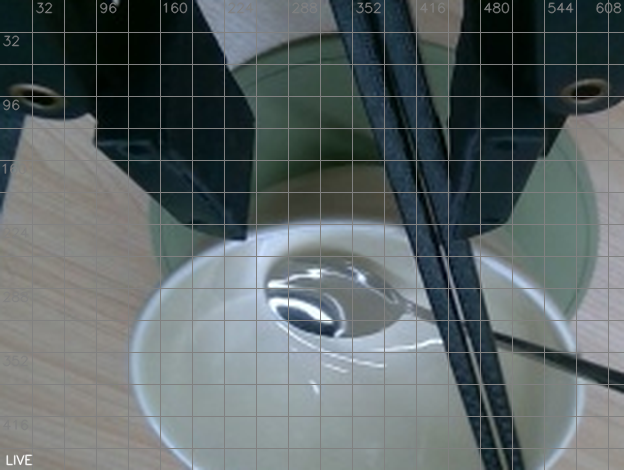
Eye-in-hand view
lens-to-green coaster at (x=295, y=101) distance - 18.3 cm
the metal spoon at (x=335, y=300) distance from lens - 19.5 cm
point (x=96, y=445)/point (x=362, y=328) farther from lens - point (x=96, y=445)
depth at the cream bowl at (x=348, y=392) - 21.2 cm
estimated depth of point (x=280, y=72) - 17.9 cm
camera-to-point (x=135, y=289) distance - 24.4 cm
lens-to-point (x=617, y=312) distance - 21.0 cm
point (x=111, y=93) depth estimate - 7.5 cm
